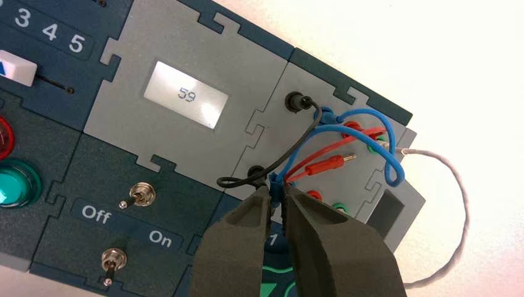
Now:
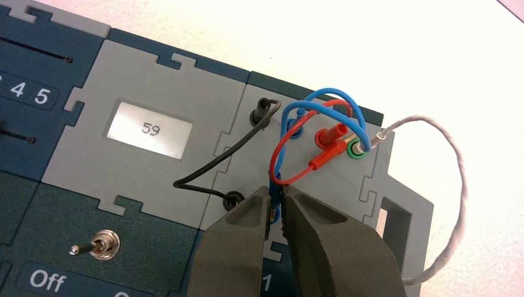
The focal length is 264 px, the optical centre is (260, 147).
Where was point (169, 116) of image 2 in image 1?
[205, 84]
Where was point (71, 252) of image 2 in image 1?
[120, 205]
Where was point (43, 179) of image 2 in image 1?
[85, 130]
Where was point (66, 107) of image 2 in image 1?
[102, 60]
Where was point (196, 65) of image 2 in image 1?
[239, 32]
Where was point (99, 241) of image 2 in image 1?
[139, 193]
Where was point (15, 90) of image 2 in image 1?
[47, 31]
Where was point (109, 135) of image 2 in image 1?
[145, 95]
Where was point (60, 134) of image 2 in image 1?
[98, 88]
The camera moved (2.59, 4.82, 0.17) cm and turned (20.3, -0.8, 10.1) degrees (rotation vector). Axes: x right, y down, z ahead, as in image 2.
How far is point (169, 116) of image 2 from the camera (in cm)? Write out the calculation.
Match in image 1: (205, 84)
Lens distortion: small
Without the rotation = (205, 84) rotated by (-20.3, 0.8, -10.1) degrees = (208, 189)
Parallax in y = 189 - 116 = 73 px
Pixels from centre = 189 - 147 = 42 px
Depth = (focal length · move down - pixels from centre · move ahead) / parallax = (264 · 4.82 - 42 · 0.17) / 73 = (1272.48 - 7.14) / 73 = 1265.34 / 73 = 17.3 cm
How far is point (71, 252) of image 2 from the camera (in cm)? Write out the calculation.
Match in image 1: (120, 205)
Lens distortion: small
Without the rotation = (120, 205) rotated by (-20.3, 0.8, -10.1) degrees = (124, 345)
Parallax in y = 345 - 252 = 93 px
Pixels from centre = 345 - 147 = 198 px
Depth = (focal length · move down - pixels from centre · move ahead) / parallax = (264 · 4.82 - 198 · 0.17) / 93 = (1272.48 - 33.66) / 93 = 1238.82 / 93 = 13.3 cm
